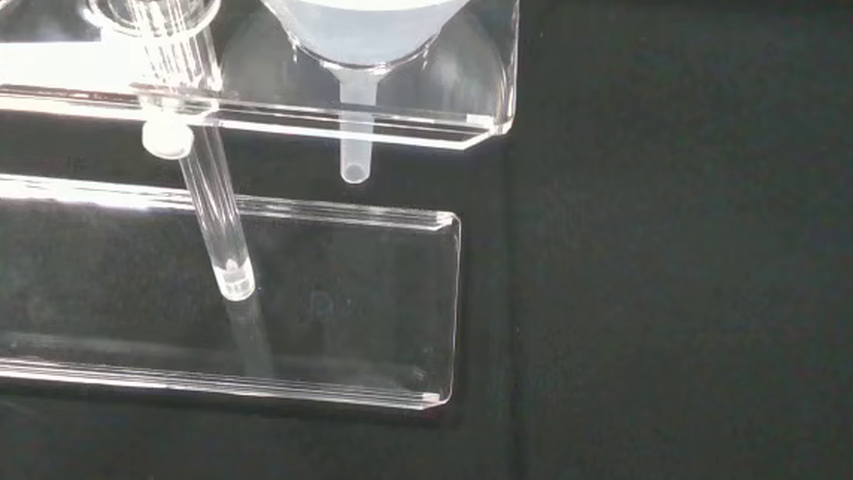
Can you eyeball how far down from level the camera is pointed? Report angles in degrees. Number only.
59
